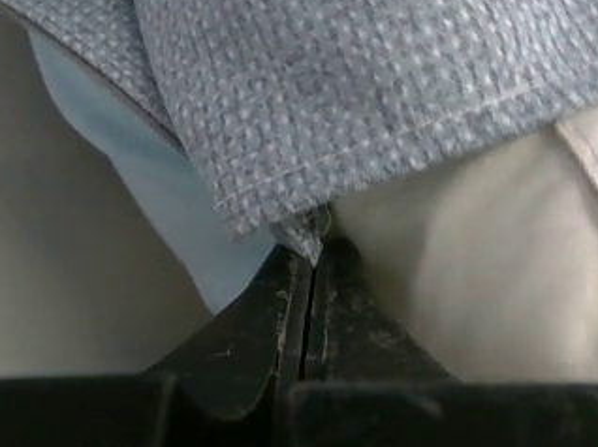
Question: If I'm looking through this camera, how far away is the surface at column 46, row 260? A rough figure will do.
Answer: The depth is 0.29 m.

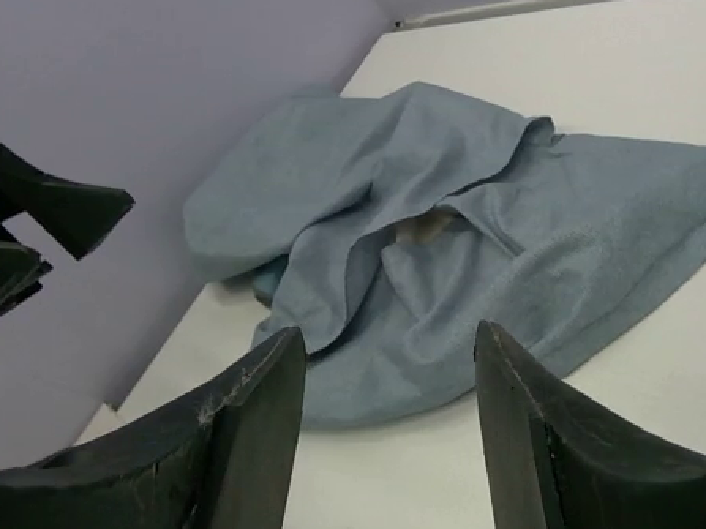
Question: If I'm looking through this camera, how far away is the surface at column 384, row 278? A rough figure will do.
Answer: The depth is 0.63 m.

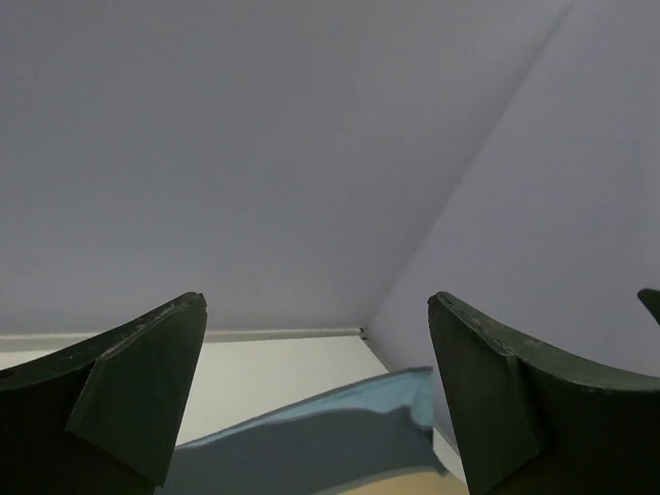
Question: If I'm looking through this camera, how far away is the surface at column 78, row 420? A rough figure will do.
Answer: The depth is 0.08 m.

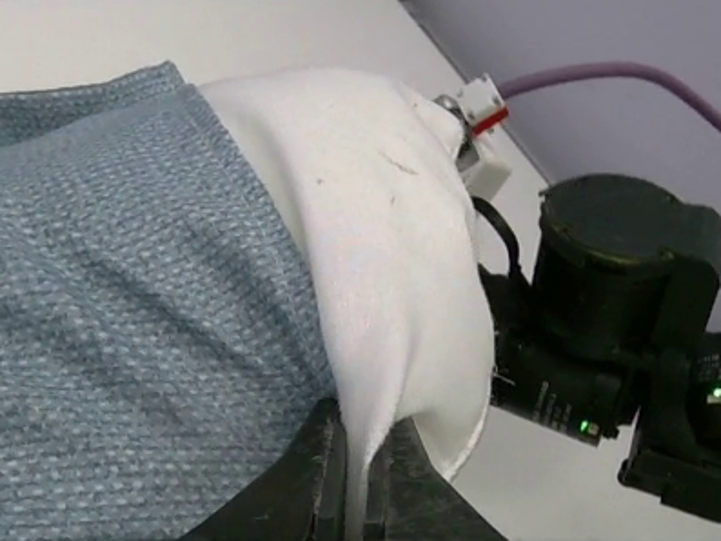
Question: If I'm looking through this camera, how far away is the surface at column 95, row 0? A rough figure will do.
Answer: The depth is 0.62 m.

